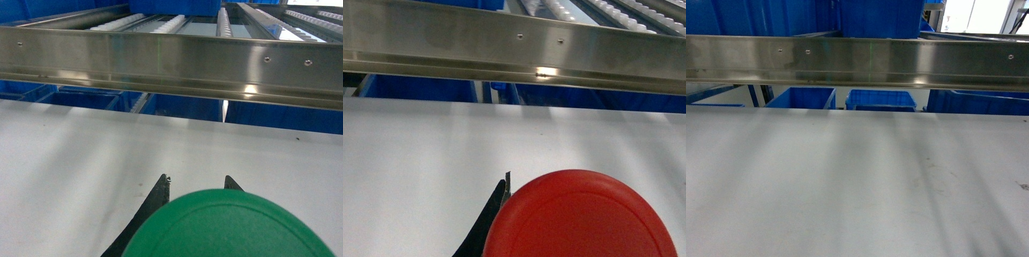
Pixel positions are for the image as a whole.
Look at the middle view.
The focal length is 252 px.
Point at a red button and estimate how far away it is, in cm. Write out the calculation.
Pixel: (583, 227)
Endpoints: (492, 222), (662, 222)
Span in the image = 662 - 492 = 170 px
Physical span ≈ 4.7 cm
Distance from the camera = focal length * physical span / span in the image = 252 * 4.7 / 170 = 7.0 cm
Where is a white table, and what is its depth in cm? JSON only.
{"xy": [395, 177], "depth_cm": 33.5}
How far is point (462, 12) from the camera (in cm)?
29.3
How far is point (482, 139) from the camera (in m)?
0.405
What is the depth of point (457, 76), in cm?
35.9
